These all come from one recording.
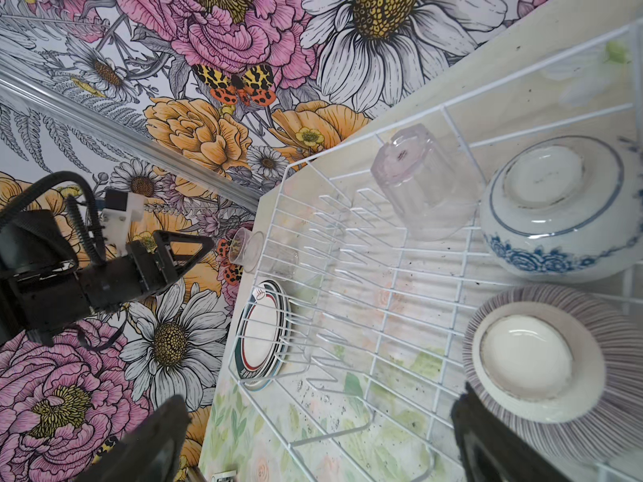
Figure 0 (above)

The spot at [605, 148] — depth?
0.18 m.
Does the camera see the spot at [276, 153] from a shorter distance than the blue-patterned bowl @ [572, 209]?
Nope.
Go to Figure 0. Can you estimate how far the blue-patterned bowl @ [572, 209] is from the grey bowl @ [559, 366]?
0.10 m.
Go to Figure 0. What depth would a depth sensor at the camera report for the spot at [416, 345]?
0.29 m.
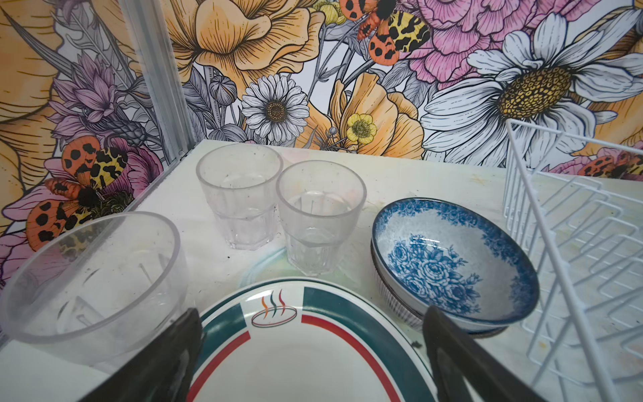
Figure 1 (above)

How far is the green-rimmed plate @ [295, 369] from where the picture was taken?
0.16 m.
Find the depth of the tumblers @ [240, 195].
0.20 m.
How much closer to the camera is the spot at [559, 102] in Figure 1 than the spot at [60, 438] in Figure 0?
0.15 m.
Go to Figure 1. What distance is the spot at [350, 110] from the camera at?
0.42 m.
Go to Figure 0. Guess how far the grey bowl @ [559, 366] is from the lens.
0.15 m.
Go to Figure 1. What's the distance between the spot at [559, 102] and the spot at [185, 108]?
0.68 m.
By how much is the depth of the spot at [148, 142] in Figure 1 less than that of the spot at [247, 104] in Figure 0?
0.18 m.
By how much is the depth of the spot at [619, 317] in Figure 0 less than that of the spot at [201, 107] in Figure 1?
0.28 m.
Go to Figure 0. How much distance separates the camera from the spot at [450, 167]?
0.26 m.
